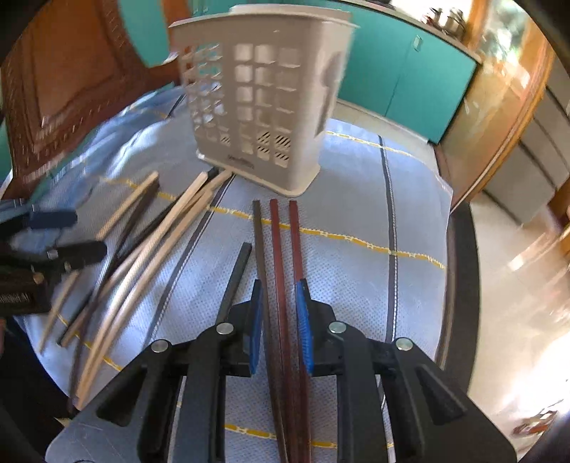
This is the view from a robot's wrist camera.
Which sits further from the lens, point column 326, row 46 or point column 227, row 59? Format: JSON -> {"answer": "point column 227, row 59"}
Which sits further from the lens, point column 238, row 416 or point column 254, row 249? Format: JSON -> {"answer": "point column 254, row 249"}
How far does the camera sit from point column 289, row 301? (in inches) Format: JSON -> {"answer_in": 6.0}
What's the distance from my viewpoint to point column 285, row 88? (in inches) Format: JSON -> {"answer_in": 5.0}
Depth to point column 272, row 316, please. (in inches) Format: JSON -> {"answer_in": 5.7}
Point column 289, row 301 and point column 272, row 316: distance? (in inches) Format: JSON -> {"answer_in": 0.6}
